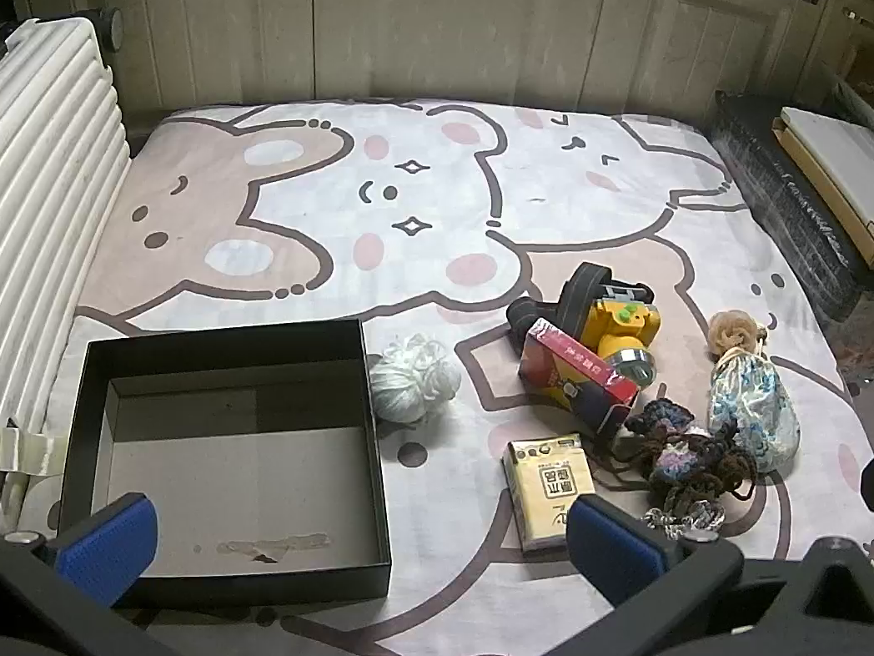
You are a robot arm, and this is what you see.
1. Which of the box at (244, 432) or the white yarn ball would be the wrong answer to 'which is smaller in real life?'
the box
2. When resizing the outline of the white yarn ball to match the box at (244, 432), would a scale factor below 1 be an error?
yes
